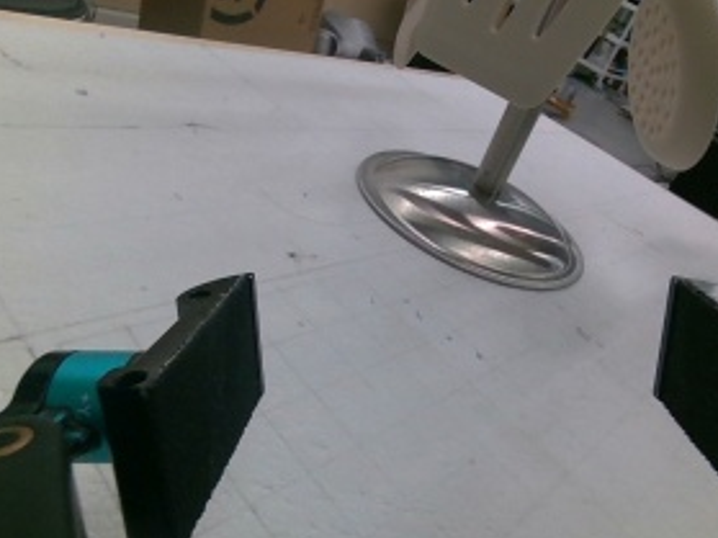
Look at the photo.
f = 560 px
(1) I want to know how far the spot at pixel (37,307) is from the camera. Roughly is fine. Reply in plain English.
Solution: The depth is 174 mm.
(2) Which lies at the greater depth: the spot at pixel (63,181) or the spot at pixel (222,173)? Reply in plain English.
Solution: The spot at pixel (222,173) is further away.
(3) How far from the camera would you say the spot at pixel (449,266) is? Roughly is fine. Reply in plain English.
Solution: Estimated at 280 mm.
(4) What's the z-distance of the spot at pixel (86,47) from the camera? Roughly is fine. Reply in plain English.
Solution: Roughly 352 mm from the viewpoint.
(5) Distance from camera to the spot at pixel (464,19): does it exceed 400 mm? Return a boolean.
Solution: false
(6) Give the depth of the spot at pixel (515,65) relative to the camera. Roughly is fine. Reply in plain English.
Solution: Somewhere near 257 mm.
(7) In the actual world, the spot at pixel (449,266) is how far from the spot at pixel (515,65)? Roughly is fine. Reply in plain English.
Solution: Close to 100 mm.
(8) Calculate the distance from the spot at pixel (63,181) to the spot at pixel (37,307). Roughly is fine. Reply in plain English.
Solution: About 76 mm apart.
